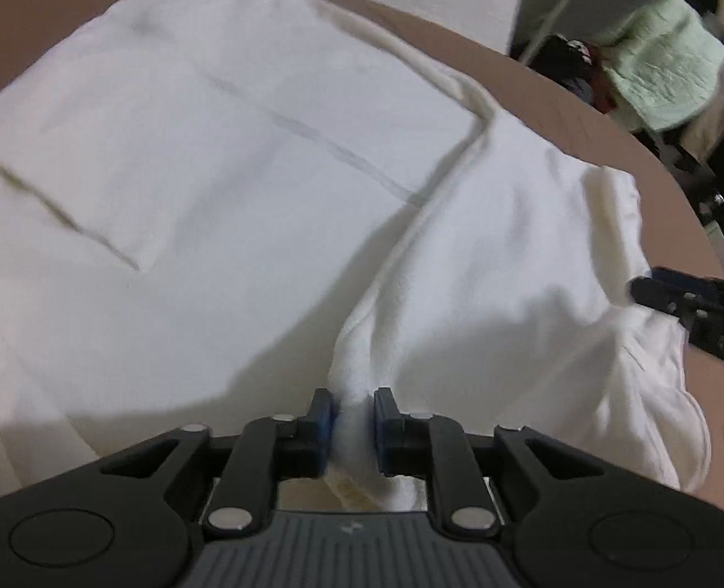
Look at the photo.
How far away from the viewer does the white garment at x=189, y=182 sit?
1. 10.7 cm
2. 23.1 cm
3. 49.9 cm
2. 23.1 cm
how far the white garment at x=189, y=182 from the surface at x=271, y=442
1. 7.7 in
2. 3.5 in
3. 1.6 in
1. 7.7 in
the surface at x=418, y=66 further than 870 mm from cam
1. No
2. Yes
1. No
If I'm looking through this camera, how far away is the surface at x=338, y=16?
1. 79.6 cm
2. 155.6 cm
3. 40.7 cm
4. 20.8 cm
3. 40.7 cm
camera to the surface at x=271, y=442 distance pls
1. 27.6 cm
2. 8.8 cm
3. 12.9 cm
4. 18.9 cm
2. 8.8 cm
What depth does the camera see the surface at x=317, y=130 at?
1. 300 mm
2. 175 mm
1. 300 mm
